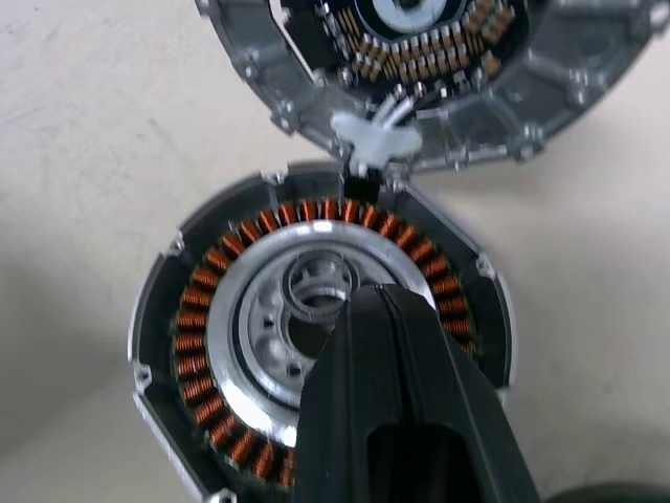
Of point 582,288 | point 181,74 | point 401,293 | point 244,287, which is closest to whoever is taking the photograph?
point 401,293

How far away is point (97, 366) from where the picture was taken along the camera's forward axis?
12.7 cm

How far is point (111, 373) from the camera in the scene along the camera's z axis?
12.6 centimetres

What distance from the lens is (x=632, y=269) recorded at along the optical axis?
139 millimetres

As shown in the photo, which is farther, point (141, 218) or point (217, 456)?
point (141, 218)

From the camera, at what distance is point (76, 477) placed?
11.4 centimetres

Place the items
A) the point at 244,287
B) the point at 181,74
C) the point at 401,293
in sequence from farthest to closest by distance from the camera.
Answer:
the point at 181,74, the point at 244,287, the point at 401,293

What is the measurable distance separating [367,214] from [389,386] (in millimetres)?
69

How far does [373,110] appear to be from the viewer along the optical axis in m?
0.107

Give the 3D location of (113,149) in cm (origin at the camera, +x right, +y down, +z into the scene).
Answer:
(-8.5, -4.1, 16.1)

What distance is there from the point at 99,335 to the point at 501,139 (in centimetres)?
13.0

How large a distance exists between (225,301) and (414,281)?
51 mm

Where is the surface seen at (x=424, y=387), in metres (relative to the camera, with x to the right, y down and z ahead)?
(0.014, 0.019, 0.060)

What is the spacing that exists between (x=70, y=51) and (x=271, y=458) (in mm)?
194

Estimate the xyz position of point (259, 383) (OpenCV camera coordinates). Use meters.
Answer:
(-0.017, 0.031, 0.101)

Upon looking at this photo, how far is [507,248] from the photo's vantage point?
14.3 centimetres

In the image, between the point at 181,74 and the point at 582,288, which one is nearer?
the point at 582,288

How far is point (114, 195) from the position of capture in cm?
15.2

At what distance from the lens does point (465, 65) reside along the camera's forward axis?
0.094 meters

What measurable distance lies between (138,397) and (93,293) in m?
0.058

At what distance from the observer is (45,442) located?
4.65 inches

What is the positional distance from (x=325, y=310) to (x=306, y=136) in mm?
49

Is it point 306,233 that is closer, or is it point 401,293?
point 401,293
